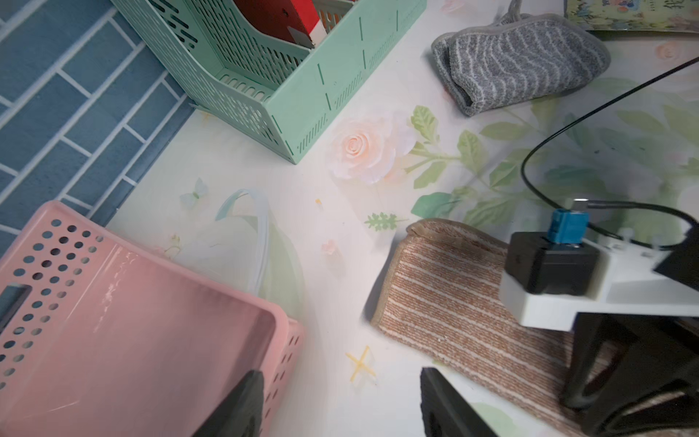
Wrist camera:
Which is nearer to the fingertips of the gripper, the cloth at (522, 58) or the yellow cross at (358, 361)? Format: JSON -> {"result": "yellow cross"}
What's the left-right separation from the fingertips to the dishcloth at (440, 310) (cm)? Format: JSON Count right as positive. -> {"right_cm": 9.1}
How much reach is still needed along the approach axis to get level with the dishcloth at (440, 310) (cm)? Format: JSON -> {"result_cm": 11.1}
